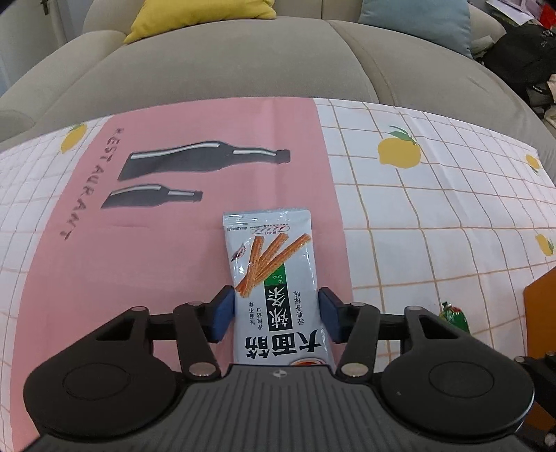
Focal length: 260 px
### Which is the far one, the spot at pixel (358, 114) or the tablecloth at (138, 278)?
the spot at pixel (358, 114)

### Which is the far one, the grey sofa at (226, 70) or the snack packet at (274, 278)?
the grey sofa

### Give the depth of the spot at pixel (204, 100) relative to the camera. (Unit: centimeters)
approximately 30.1 cm

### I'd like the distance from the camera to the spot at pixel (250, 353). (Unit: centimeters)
approximately 13.1 cm

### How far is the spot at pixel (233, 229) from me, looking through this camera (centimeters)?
approximately 17.6 cm

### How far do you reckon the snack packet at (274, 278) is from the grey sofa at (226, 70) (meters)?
approximately 0.363 m

